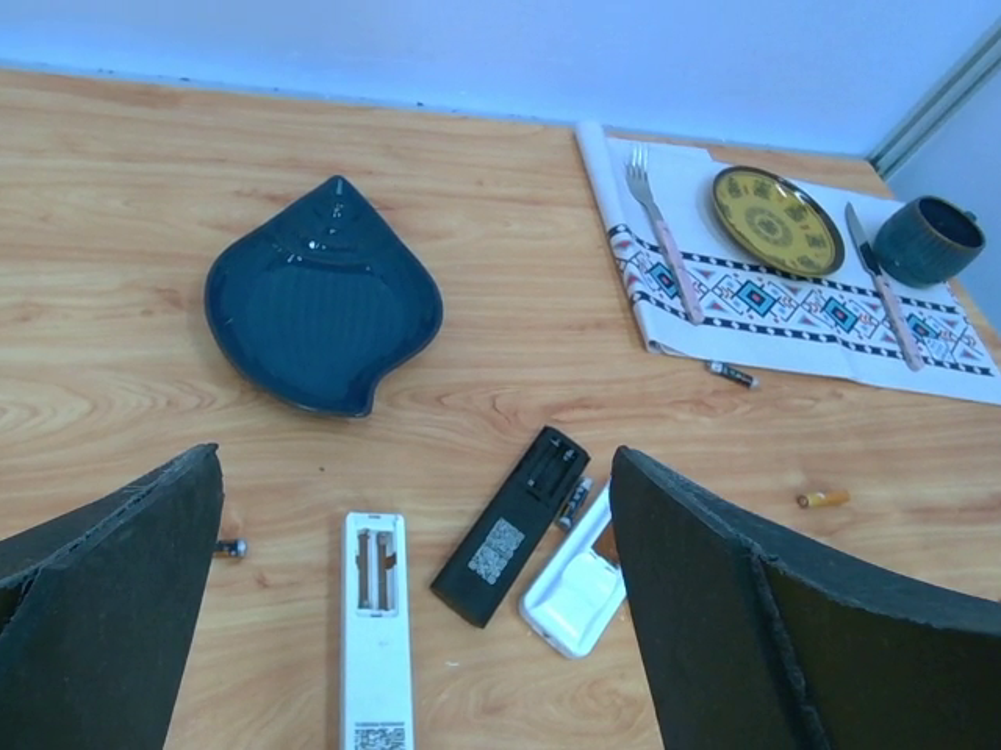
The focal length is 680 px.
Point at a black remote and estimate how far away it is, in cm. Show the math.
Position in the image: (485, 563)
Edge pixels: (487, 508), (537, 543)
Size in pixels = sqrt((537 - 487)^2 + (543 - 508)^2) = 61 px
Physical size: about 3.8 cm
Depth = focal length * physical size / size in pixels = 680 * 3.8 / 61 = 42.4 cm
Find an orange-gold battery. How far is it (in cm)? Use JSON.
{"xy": [817, 499], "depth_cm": 50.9}
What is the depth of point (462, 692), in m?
0.377
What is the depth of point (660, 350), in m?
0.561
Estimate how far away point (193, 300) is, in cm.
47.6
